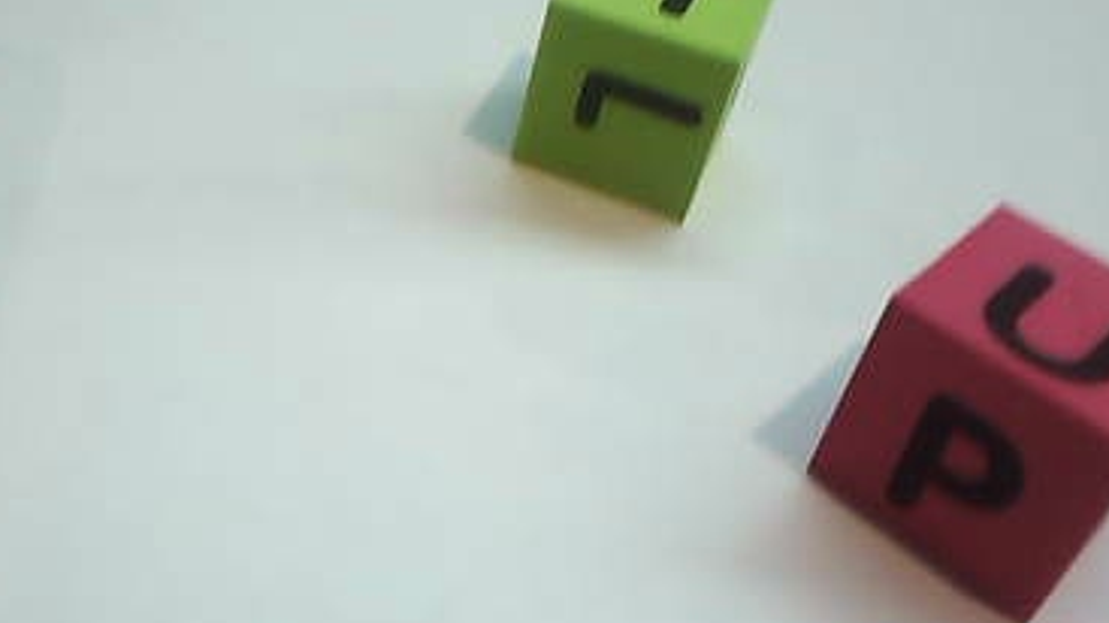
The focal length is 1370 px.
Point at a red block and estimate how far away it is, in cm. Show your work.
Position in the image: (1013, 412)
Edge pixels: (904, 545), (1103, 260)
Apparent size = sqrt((1103 - 904)^2 + (545 - 260)^2) = 348 px
Physical size: about 7.1 cm
Distance = focal length * physical size / apparent size = 1370 * 7.1 / 348 = 28.0 cm
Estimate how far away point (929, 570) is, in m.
0.280
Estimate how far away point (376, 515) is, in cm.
27.2
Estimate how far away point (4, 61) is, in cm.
37.6
